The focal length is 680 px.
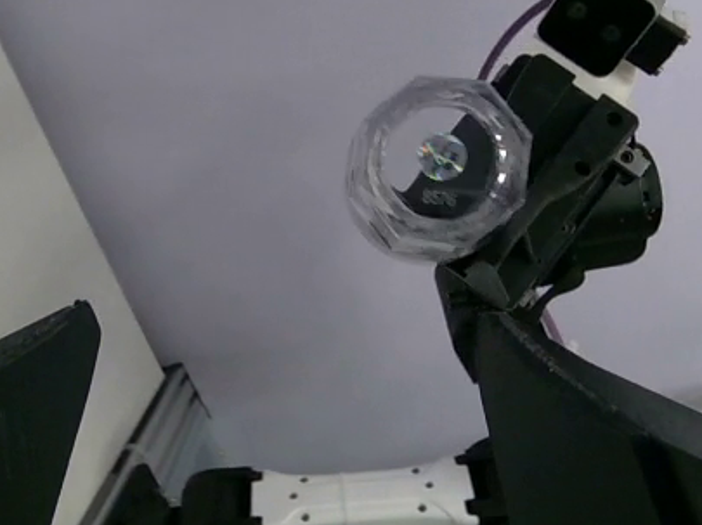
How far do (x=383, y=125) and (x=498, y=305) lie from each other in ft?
0.414

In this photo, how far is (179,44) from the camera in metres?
0.750

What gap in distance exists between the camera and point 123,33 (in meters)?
0.745

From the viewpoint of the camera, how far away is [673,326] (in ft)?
2.875

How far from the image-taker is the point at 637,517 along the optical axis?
79 mm

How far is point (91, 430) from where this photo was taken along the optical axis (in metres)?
0.658

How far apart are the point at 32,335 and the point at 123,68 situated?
0.712 m

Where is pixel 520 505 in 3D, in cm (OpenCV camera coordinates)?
(3.0, 4.2, 12.1)

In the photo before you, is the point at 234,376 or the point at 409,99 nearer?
the point at 409,99

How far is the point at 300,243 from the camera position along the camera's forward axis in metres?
0.834

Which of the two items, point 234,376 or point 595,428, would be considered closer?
point 595,428

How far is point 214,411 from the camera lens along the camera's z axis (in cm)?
92.2

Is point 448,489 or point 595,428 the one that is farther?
point 448,489

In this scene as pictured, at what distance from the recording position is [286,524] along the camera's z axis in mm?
579

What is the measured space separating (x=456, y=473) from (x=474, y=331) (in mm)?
230

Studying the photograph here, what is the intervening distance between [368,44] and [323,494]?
1.553 feet

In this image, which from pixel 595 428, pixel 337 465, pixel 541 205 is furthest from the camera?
pixel 337 465

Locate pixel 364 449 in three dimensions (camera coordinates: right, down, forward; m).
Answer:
(0.018, 0.256, 0.941)

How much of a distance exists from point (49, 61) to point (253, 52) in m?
0.239

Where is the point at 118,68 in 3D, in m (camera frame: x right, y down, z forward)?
(-0.267, -0.224, 0.759)

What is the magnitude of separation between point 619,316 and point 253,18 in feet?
1.881

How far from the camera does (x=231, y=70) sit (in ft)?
2.493

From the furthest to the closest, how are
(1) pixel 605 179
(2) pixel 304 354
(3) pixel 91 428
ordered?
(2) pixel 304 354, (3) pixel 91 428, (1) pixel 605 179
